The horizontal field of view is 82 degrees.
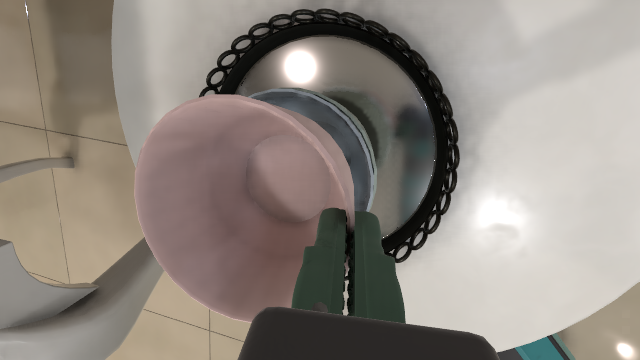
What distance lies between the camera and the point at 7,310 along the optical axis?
345mm

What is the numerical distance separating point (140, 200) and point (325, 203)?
0.10 meters

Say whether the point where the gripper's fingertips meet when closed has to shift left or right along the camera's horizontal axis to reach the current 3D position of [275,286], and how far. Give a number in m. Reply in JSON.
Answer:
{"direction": "left", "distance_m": 0.036}

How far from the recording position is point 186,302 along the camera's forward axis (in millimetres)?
1025

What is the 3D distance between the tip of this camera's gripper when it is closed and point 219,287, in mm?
79

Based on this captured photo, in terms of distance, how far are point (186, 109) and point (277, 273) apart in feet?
0.33

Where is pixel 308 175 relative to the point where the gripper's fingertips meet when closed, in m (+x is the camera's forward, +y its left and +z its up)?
(0.050, 0.020, 0.024)

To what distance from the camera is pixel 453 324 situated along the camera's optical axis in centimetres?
31.4

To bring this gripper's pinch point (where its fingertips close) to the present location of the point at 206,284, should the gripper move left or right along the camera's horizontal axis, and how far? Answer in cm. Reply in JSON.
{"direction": "left", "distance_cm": 7.2}

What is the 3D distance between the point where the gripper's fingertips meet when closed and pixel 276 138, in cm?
7.7

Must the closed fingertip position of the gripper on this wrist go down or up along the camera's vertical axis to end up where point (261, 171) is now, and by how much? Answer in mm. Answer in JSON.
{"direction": "up", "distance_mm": 26}

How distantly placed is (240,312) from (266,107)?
0.340 ft

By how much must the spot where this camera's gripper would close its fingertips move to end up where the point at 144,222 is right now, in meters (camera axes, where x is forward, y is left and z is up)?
(0.015, 0.100, 0.000)

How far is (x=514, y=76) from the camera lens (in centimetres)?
24.7

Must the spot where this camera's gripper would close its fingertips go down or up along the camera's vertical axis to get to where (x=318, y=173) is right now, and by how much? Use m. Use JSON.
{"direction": "up", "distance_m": 0.025}

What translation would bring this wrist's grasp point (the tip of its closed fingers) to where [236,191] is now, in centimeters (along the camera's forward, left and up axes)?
(6.1, 6.4, 1.4)

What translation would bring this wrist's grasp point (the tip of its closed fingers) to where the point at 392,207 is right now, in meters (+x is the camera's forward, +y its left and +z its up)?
(0.129, -0.045, -0.001)

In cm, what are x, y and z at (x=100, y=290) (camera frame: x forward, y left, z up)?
(45.0, 26.9, -13.5)

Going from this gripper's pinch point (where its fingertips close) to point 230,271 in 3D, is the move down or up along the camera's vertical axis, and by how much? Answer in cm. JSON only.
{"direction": "down", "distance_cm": 3.0}

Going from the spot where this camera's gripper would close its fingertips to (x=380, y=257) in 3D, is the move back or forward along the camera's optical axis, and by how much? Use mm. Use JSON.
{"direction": "back", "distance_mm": 42}
